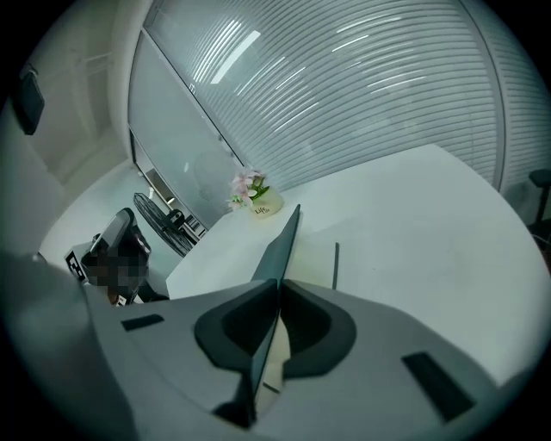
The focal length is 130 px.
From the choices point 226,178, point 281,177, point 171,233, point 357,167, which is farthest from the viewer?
point 171,233

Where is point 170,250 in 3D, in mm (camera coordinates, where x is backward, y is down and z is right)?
(-1562, 500, -1594)

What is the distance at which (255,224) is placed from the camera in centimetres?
46.9

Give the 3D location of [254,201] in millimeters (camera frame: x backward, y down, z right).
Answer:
(-412, -47, -75)

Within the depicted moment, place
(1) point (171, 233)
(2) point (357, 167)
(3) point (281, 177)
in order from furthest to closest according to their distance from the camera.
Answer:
(1) point (171, 233), (3) point (281, 177), (2) point (357, 167)

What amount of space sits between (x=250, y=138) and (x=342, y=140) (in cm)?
35.8

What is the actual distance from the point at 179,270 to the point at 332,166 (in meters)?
0.902

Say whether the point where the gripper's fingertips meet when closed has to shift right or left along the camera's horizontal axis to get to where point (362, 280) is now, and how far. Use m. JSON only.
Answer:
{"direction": "right", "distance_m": 0.115}

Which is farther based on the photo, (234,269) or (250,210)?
(250,210)

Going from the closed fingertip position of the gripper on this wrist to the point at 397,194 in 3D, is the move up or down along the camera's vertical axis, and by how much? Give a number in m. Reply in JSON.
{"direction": "up", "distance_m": 0.096}

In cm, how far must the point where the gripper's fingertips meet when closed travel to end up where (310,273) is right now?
11.3

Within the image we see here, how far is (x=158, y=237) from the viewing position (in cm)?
149.8

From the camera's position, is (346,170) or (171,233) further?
(171,233)

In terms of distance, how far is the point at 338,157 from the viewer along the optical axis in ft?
1.321

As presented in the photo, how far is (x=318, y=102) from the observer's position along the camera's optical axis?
312 millimetres

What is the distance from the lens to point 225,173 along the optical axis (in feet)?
2.267

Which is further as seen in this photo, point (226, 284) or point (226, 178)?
point (226, 178)

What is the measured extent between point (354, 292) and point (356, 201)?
0.623ft

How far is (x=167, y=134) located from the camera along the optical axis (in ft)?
2.113

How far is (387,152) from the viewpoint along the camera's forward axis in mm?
313

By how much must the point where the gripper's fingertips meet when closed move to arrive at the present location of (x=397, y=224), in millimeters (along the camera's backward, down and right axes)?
(-52, -41, 192)

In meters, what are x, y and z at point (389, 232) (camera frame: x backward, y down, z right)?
(-0.158, 0.025, 0.168)

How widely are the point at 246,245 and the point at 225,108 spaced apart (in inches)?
22.23

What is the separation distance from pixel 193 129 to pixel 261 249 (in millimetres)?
735

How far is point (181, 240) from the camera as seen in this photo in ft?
2.939

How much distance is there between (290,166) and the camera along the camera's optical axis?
0.511 m

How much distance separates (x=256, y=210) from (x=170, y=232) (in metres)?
0.937
